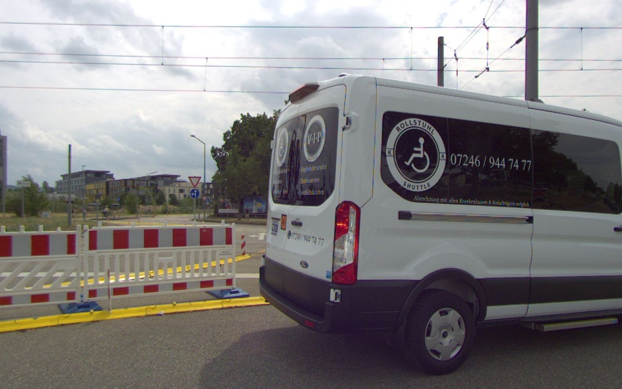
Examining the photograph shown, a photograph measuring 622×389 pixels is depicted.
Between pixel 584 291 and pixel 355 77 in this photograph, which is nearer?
pixel 355 77

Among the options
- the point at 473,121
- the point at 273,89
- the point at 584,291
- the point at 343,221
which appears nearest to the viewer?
the point at 343,221

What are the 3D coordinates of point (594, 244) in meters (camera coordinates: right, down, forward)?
(2.91, 0.50, 4.56)

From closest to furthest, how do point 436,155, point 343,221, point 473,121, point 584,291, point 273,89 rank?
point 343,221 < point 436,155 < point 473,121 < point 273,89 < point 584,291

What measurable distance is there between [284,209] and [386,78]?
4.37 feet

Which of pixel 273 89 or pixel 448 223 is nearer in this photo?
pixel 448 223

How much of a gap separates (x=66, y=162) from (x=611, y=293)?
2299 centimetres

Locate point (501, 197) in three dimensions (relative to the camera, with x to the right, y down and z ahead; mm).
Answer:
(1750, 27, 4049)

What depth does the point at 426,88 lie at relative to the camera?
146 inches

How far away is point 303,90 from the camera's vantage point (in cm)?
359

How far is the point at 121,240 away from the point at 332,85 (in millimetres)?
4110

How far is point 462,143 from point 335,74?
1.39 meters

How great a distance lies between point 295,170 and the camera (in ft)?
11.6

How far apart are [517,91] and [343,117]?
2077mm

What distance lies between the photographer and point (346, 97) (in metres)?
3.39

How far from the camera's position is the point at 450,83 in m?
3.86

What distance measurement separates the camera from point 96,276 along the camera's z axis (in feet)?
23.8

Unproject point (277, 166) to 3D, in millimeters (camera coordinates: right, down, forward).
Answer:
(-308, -241, 3935)

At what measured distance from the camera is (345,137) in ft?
10.9

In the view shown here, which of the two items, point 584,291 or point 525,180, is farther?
point 584,291

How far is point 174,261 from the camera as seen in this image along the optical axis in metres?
8.69

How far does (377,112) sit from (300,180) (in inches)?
32.4

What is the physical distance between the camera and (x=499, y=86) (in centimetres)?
403
